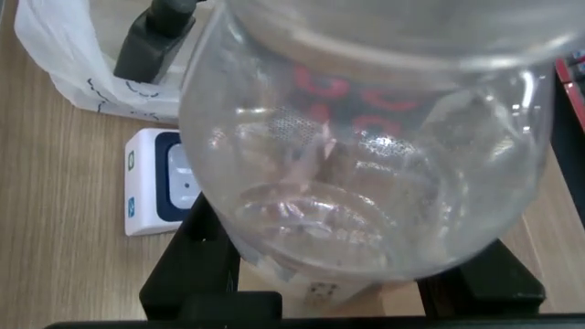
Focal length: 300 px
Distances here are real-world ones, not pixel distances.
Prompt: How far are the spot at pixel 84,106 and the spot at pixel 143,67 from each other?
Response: I get 0.073 metres.

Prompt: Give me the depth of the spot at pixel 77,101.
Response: 0.302 metres.

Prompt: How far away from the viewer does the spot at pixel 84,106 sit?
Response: Roughly 0.305 metres.

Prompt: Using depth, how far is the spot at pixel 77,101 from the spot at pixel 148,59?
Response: It comes to 0.086 metres.

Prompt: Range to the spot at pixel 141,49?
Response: Approximately 0.290 metres.

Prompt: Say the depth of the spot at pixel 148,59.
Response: 0.299 metres.

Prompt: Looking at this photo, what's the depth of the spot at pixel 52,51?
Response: 0.270 metres from the camera.

